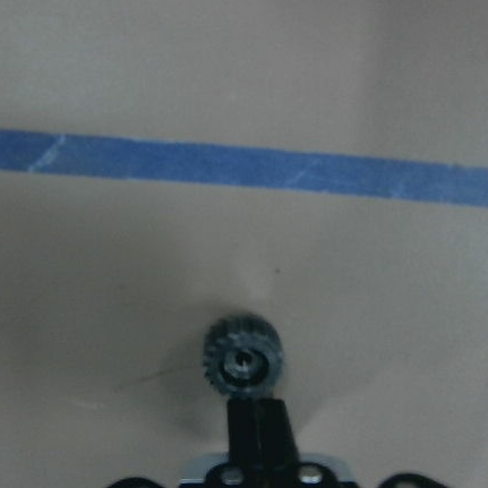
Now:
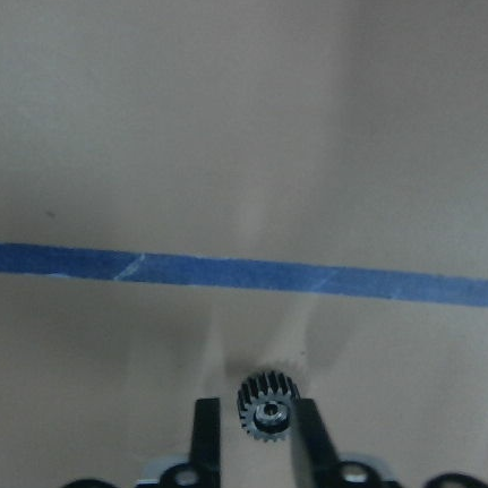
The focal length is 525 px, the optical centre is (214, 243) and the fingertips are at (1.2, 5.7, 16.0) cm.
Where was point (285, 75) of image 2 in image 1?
out of view
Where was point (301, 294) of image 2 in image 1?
[273, 192]
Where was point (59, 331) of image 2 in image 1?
out of view
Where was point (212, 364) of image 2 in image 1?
[162, 287]
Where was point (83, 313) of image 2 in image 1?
out of view
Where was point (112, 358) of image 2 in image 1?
[36, 278]
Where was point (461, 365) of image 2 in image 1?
[484, 288]
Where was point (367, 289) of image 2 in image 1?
[359, 184]
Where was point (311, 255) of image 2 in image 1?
[285, 137]
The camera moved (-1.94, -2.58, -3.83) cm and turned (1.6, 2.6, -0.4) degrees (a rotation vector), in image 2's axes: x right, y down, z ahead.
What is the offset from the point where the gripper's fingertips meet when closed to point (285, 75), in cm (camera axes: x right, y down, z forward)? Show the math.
Match in image 1: out of view, so can't triangulate
Depth by eye ≈ 14.9 cm
Right of the camera = (x − centre x) × depth ÷ focal length = (285 − 214) × 14.9 ÷ 525 = 2.0 cm
Down from the camera = (y − centre y) × depth ÷ focal length = (75 − 243) × 14.9 ÷ 525 = -4.8 cm
From the fingertips = (right, down, depth) − fingertips = (2.0, -4.8, 14.9) − (1.2, 5.7, 16.0) = (0.8, -10.5, -1.1) cm
Between the fingers? no
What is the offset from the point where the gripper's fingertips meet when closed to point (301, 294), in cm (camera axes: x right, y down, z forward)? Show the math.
Match in image 1: (273, 192)
Lens distortion: small
Without the rotation = (273, 192) rotated by (-1.6, -2.6, 0.4) degrees = (249, 207)
Parallax in y = 207 − 294 = -87 px
Pixels from centre = 207 − 243 = -36 px
Depth = (focal length × move down − pixels from centre × move ahead) ÷ parallax = (525 × (-2.58) − (-36) × (-3.83)) ÷ (-87) = (-1354.5 − 137.88) ÷ (-87) = -1492.38 ÷ (-87) = 17.2 cm
Right of the camera = (x − centre x) × depth ÷ focal length = (301 − 214) × 17.2 ÷ 525 = 2.9 cm
Down from the camera = (y − centre y) × depth ÷ focal length = (294 − 243) × 17.2 ÷ 525 = 1.7 cm
From the fingertips = (right, down, depth) − fingertips = (2.9, 1.7, 17.2) − (1.2, 5.7, 16.0) = (1.7, -4.0, 1.2) cm
Between the fingers? no
